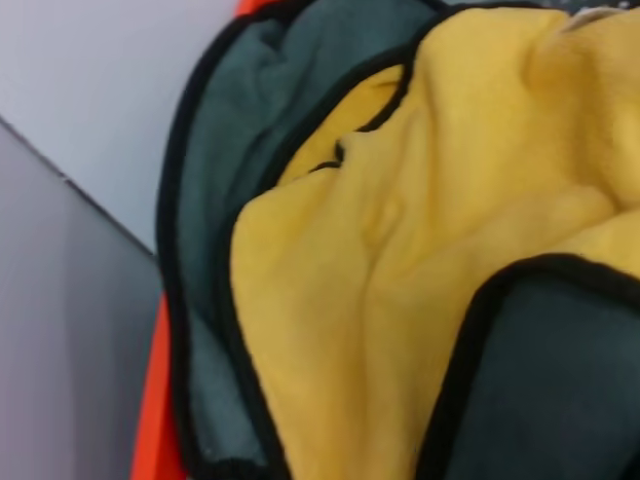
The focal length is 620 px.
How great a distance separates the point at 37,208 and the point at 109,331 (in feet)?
0.247

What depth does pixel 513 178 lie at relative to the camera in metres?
0.264

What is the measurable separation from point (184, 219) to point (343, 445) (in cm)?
11.0

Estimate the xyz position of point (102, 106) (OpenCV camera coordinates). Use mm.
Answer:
(-120, -73, 345)

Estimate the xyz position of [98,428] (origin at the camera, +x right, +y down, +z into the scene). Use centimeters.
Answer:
(-10.6, 9.0, 30.0)

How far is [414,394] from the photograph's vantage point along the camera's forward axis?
0.735 ft

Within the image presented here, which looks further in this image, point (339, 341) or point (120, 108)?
point (120, 108)

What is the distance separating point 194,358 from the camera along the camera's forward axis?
242 mm

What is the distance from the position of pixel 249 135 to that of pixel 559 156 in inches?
5.34

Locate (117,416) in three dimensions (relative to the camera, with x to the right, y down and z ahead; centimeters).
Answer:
(-10.2, 8.9, 31.5)

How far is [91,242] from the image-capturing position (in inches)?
14.02

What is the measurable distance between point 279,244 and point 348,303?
0.128 feet

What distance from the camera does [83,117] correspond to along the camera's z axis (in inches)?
13.54

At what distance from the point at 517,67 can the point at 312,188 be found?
112mm

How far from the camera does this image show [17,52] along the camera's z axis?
31.3 cm

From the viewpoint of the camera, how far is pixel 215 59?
0.288 meters

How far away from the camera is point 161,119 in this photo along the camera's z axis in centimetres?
36.2

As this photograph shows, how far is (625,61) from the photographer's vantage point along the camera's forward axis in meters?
0.233

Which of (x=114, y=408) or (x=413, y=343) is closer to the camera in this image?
(x=413, y=343)

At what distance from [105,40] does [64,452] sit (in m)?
0.204

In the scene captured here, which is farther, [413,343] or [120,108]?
[120,108]
